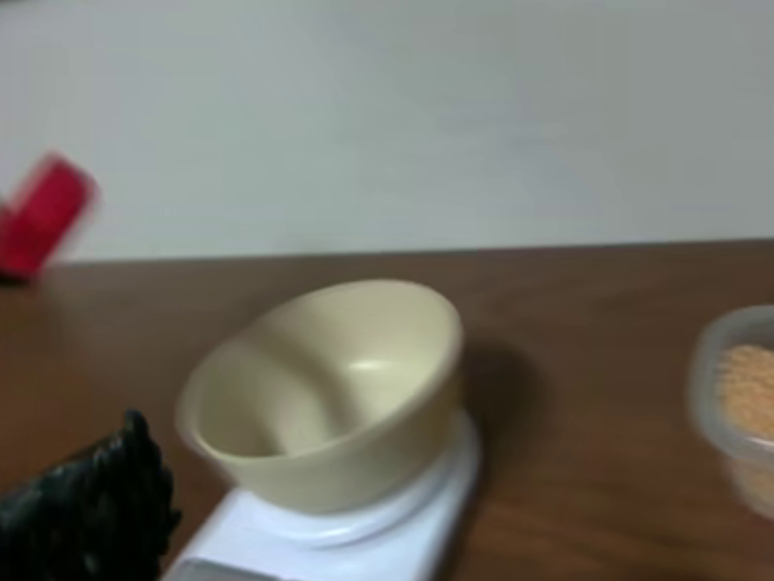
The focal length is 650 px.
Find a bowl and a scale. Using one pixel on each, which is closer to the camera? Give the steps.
Bowl: pixel (320, 402), depth ≈ 44.5 cm
Scale: pixel (270, 554), depth ≈ 36.6 cm
Comparison: 36.6 < 44.5
Answer: scale
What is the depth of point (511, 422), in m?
0.443
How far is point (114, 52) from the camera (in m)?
0.728
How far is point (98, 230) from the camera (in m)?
0.892
